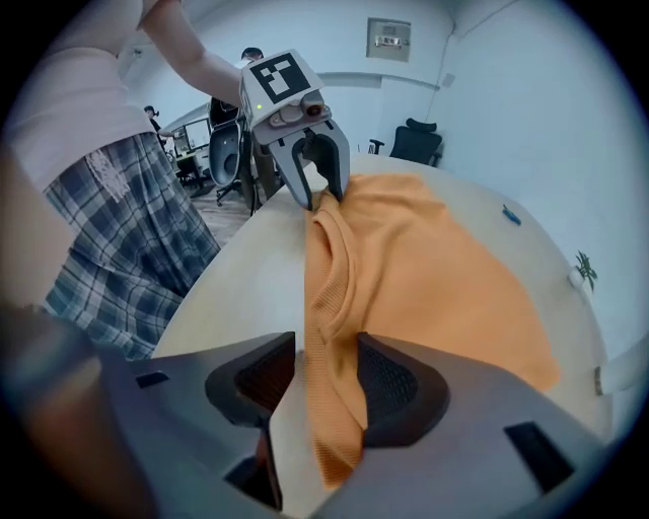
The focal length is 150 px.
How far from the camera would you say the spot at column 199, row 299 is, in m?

About 0.13 metres

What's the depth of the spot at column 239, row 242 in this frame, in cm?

About 19 centimetres

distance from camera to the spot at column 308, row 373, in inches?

About 4 inches

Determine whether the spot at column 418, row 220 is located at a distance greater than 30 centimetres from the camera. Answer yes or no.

No

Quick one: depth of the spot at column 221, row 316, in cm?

About 12 centimetres

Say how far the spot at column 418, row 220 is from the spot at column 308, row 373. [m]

About 0.21 metres

